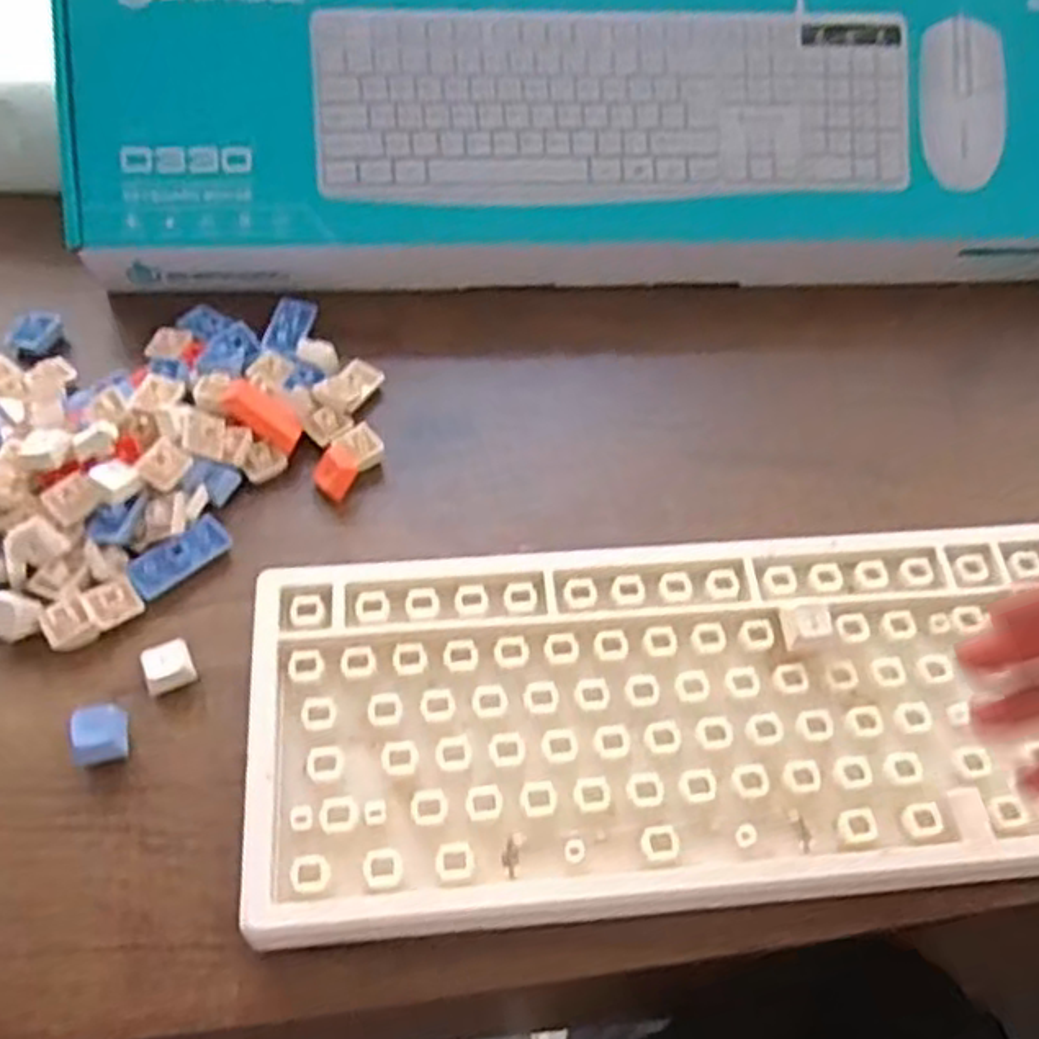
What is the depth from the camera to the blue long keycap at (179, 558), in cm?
40.1
